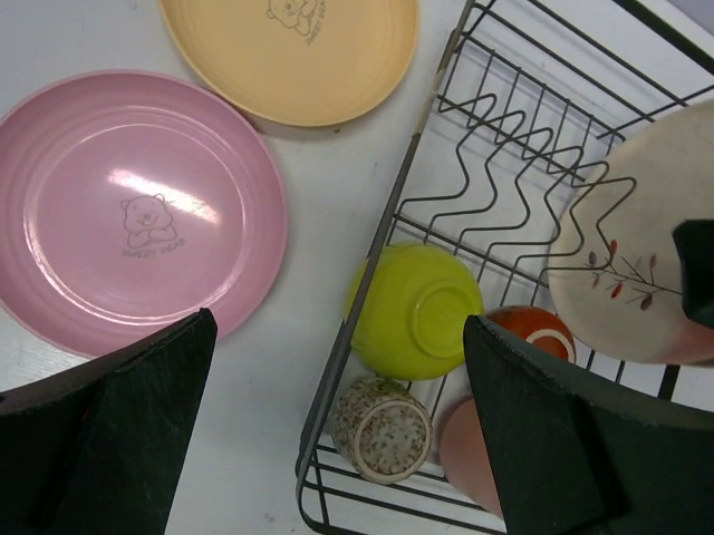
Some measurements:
The pink plate seen at (145, 216) vs the lime-green bowl seen at (422, 295), closer to tool tip? Answer in a sentence.
Answer:
The hand is nearer to either the pink plate seen at (145, 216) or the lime-green bowl seen at (422, 295), and that one is the lime-green bowl.
Estimate how far the orange-yellow plate seen at (296, 61) sits to the left or right of the gripper tips. No need to be exact. Answer in a sentence.
Answer:
The side offset from the fingertips to the orange-yellow plate seen at (296, 61) works out to 45 millimeters left.
What is the forward (approach-axis) distance from the jaw tips to the dish rack seen at (541, 88)? No need to be exact. Answer in a sentence.
Answer:
The approach depth from the fingertips to the dish rack seen at (541, 88) is about 324 millimeters.
Sideways distance, fingertips to the dish rack seen at (541, 88)? No need to be exact. Answer in a sentence.
Answer:
In the left-right direction, the dish rack seen at (541, 88) is displaced from the claw by 182 millimeters right.
Quick check: fingertips to the orange-yellow plate seen at (296, 61), along the approach axis, how far? No need to be exact. Answer in a sentence.
Answer:
Looking down the gripper's axis, the fingertips are behind the orange-yellow plate seen at (296, 61) by 271 millimeters.
